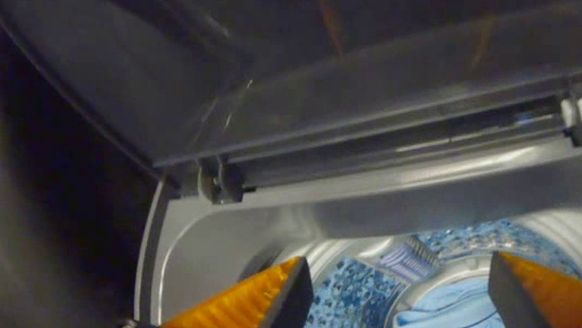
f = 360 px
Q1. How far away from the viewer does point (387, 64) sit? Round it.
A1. ~19 cm

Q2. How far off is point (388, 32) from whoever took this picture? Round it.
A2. ~17 cm

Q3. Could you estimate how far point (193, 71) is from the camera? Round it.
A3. ~22 cm

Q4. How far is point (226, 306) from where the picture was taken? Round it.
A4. ~12 cm

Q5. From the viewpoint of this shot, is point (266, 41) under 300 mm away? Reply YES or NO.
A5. YES

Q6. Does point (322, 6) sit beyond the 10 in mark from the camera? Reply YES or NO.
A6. NO

